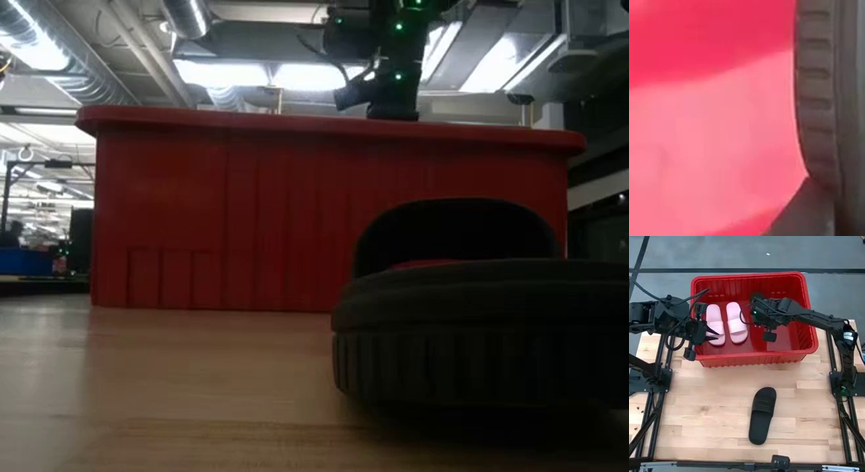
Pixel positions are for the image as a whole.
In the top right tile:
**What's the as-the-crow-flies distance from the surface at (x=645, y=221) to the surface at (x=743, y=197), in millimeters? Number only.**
56

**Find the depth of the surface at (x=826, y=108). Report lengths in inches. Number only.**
3.8

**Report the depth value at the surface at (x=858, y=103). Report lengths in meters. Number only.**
0.091

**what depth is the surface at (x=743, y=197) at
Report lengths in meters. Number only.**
0.298

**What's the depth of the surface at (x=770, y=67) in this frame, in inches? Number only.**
11.4

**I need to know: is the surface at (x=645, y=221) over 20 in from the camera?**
no

